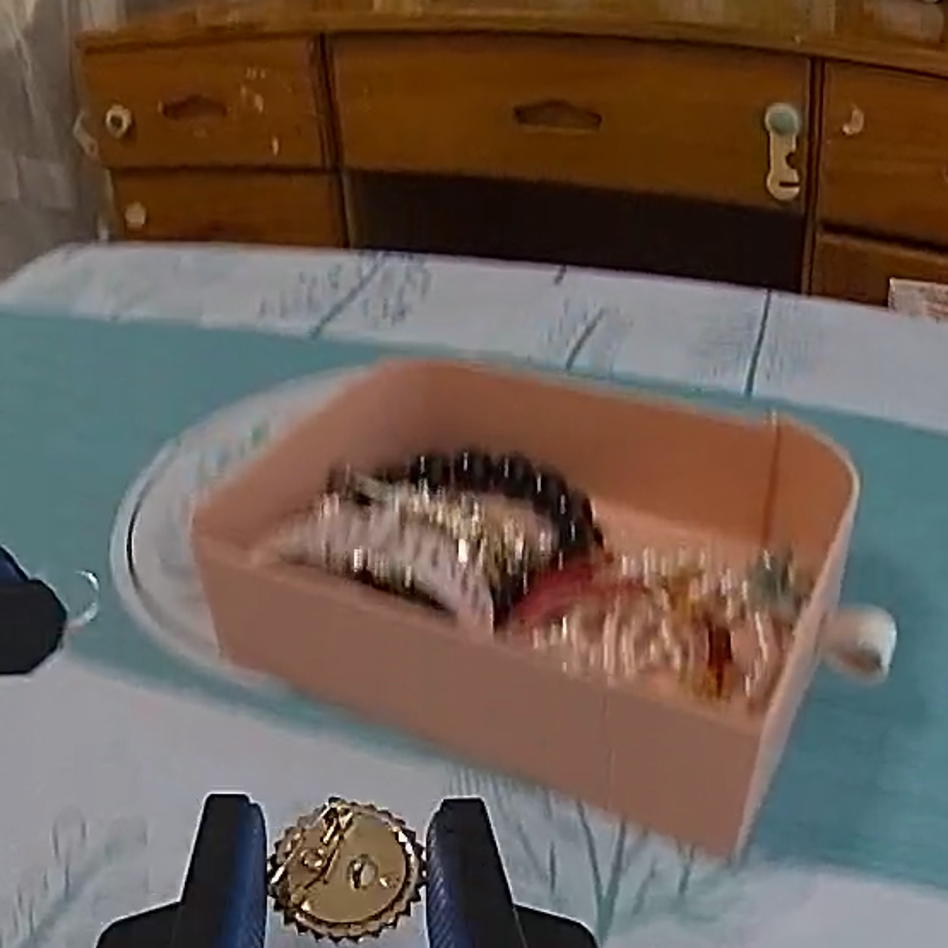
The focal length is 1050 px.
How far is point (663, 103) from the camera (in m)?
0.853
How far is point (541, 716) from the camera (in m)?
0.245
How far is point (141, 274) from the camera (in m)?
0.589
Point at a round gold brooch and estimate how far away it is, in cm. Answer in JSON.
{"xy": [348, 878], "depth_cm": 12.5}
